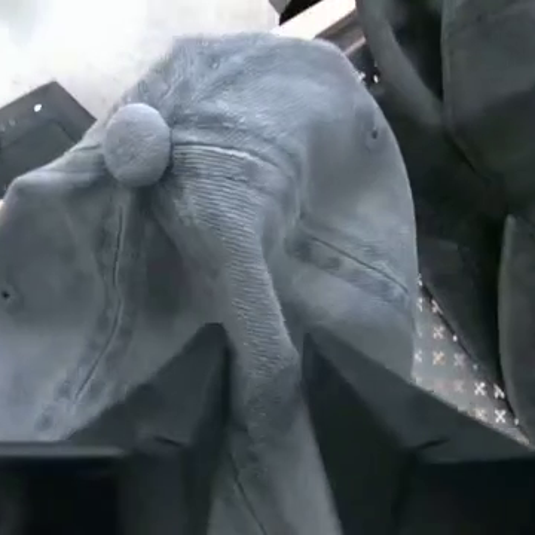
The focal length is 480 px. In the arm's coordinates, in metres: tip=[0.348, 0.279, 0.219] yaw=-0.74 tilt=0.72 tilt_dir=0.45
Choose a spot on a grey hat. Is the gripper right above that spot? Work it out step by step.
Grey hat: pixel (217, 214)
Where the gripper would land: (267, 354)
Error right in the picture ≈ -0.017 m
Error up in the picture ≈ 0.026 m
Picture right, in the arm's axes = (cos(yaw), sin(yaw)) = (cos(-0.74), sin(-0.74)) = (0.738, -0.674)
Picture up, in the arm's axes = (-sin(yaw), cos(yaw)) = (0.674, 0.738)
Move = error right · picture right + error up · picture up = -0.017 · (0.738, -0.674) + 0.026 · (0.674, 0.738) = (0.005, 0.031) m
New position = tip + move = (0.348, 0.279) + (0.005, 0.031) = (0.353, 0.310) m
Length of the move = √(0.005² + 0.031²) = 0.031 m
Lined up (within 0.02 m)? 0.031 ≥ 0.02, so no
